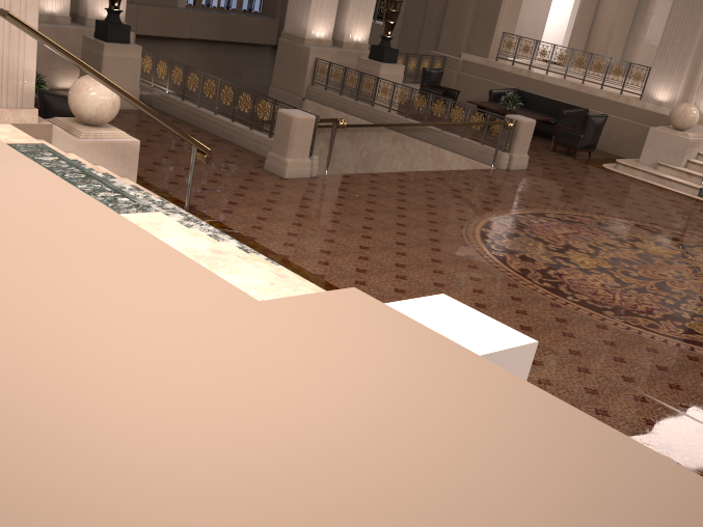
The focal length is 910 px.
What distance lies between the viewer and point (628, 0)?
80.0 feet

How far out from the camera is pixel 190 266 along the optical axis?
5.53 meters

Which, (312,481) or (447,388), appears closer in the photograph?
(312,481)

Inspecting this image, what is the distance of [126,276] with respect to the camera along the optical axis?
16.9ft

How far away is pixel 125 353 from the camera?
13.9 feet

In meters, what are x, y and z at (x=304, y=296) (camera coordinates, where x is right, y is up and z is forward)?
(-0.28, -0.19, 5.42)

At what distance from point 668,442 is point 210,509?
458 cm

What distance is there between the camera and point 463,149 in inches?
627

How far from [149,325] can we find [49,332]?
52cm

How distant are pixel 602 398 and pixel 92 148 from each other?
16.8 ft

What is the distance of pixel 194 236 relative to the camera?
240 inches

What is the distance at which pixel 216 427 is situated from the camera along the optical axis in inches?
148

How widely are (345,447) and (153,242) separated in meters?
2.52

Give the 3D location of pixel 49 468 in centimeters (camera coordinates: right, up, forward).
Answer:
(-111, -75, 323)

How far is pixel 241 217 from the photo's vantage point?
33.1 feet

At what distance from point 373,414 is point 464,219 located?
26.0 feet

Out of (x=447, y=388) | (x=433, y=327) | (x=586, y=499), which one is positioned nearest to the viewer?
(x=586, y=499)

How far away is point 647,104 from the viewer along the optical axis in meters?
18.6

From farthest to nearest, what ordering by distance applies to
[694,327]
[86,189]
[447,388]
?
1. [694,327]
2. [86,189]
3. [447,388]

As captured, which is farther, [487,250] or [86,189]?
[487,250]

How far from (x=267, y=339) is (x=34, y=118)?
179 inches

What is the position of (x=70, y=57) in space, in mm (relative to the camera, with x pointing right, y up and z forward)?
(-2302, 1677, 7559)

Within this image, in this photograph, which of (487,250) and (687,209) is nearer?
(487,250)
